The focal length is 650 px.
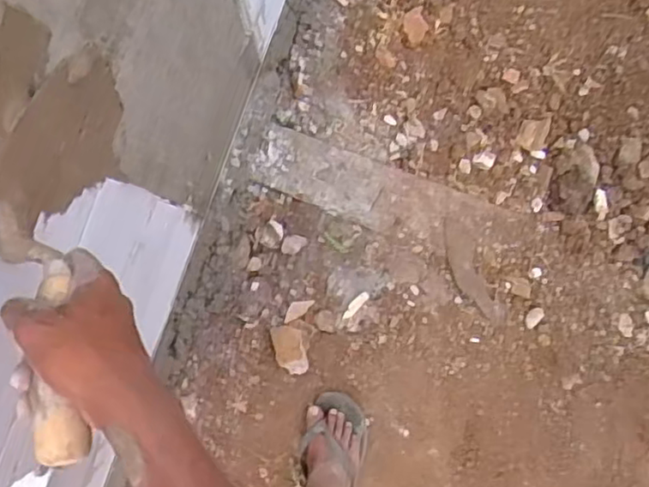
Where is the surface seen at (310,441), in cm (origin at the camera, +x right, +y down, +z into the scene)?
(-2.6, 37.2, 122.0)

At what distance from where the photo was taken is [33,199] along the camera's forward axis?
0.489 meters

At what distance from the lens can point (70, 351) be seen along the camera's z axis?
393mm

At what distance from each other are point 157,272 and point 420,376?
55.1 cm

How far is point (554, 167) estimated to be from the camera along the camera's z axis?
128.3 cm

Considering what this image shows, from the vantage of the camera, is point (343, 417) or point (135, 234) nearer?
point (135, 234)

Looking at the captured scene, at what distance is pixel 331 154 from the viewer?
1.302 metres

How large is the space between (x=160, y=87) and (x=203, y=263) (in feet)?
1.858

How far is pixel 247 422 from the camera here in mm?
1270

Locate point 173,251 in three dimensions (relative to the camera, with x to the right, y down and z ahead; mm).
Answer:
(-248, 13, 1072)

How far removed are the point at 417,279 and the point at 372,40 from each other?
1.605 feet

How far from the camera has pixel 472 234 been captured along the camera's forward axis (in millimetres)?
1306

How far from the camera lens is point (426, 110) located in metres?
1.314

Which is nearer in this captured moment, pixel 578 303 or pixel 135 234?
pixel 135 234

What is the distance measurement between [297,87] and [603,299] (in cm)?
73.8

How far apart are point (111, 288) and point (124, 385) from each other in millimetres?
81

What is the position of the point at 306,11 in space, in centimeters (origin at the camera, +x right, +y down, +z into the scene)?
(-3.6, -46.0, 129.2)

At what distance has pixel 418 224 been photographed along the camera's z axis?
1300mm

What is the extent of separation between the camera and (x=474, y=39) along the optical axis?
129.6cm

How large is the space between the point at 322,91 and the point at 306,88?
33 mm
